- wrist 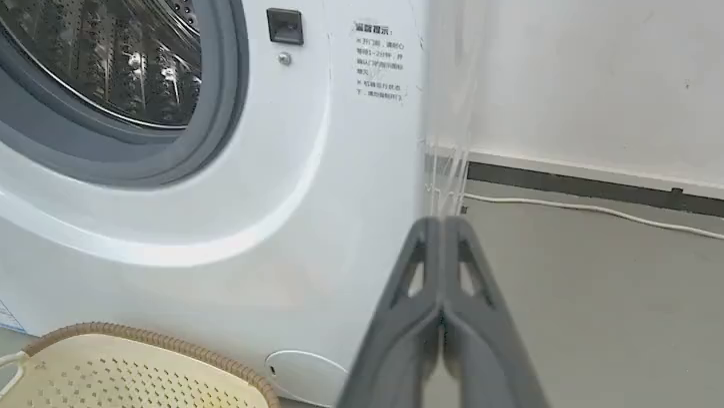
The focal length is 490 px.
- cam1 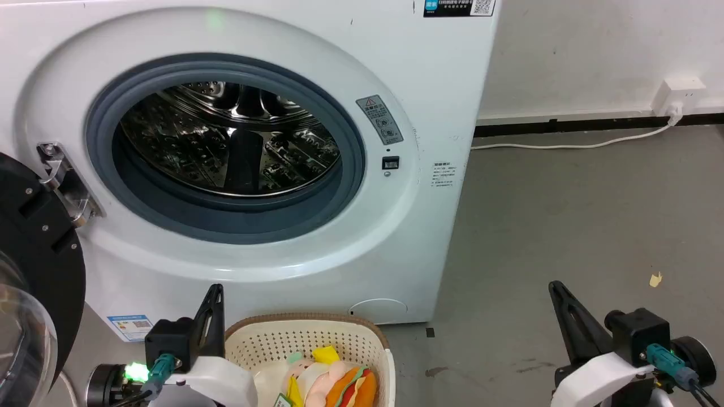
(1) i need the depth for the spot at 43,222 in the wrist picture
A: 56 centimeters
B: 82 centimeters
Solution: A
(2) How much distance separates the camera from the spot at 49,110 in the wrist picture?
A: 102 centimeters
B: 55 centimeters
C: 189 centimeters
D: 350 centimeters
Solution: B
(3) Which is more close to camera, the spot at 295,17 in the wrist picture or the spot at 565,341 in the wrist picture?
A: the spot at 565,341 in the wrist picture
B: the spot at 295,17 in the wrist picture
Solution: B
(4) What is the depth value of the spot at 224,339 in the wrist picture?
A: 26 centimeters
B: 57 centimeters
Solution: B
